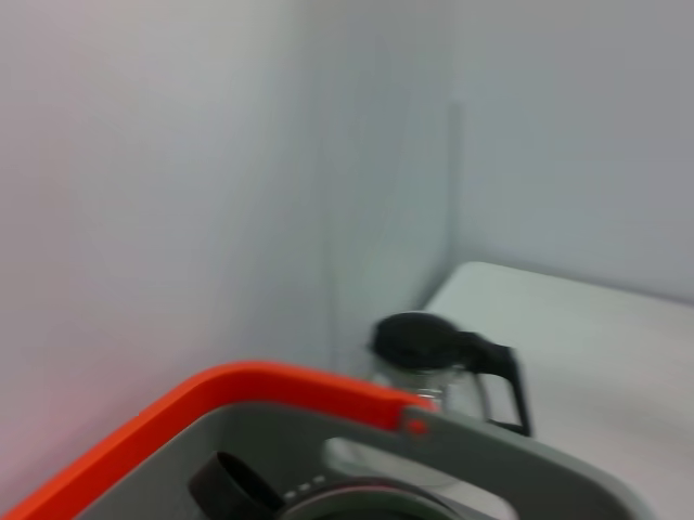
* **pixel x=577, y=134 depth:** 770 mm
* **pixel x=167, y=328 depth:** 388 mm
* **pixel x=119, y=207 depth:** 339 mm
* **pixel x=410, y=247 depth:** 747 mm
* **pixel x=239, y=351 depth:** 458 mm
